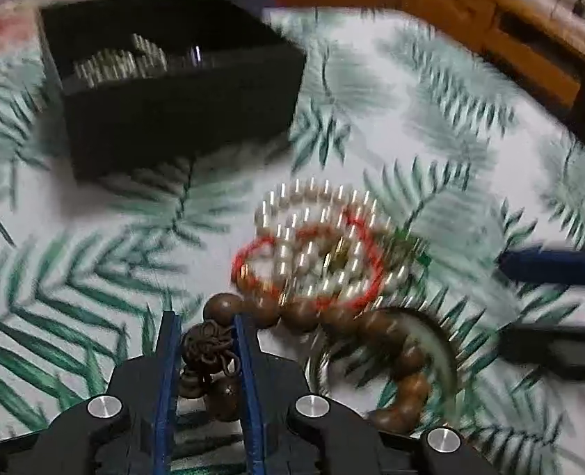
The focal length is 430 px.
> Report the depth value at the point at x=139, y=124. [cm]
around 18.5cm
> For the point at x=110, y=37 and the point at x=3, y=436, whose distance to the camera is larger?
the point at x=110, y=37
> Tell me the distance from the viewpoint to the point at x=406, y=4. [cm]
around 134.8cm
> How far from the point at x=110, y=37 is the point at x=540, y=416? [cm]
around 33.8cm
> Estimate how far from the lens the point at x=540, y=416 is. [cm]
around 16.3cm
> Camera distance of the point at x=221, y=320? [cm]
around 13.1cm
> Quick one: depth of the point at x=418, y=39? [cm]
around 42.4cm
